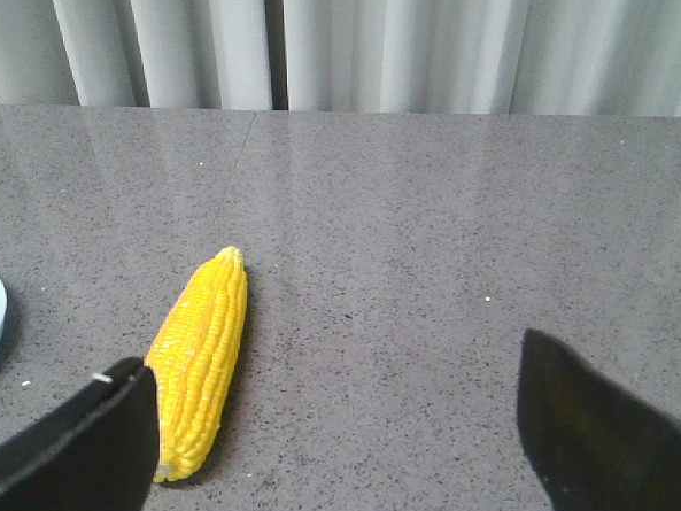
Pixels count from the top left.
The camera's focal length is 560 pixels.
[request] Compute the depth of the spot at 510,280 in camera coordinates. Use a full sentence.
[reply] From the look of it, the spot at 510,280 is 17.5 inches from the camera.
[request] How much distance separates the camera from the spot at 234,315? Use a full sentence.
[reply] In camera coordinates, the spot at 234,315 has a depth of 14.3 inches.
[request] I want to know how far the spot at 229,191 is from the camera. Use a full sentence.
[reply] The distance between the lens and the spot at 229,191 is 21.5 inches.
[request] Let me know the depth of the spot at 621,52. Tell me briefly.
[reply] The spot at 621,52 is at a depth of 26.0 inches.
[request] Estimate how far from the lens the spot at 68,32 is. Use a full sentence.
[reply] From the look of it, the spot at 68,32 is 25.5 inches from the camera.
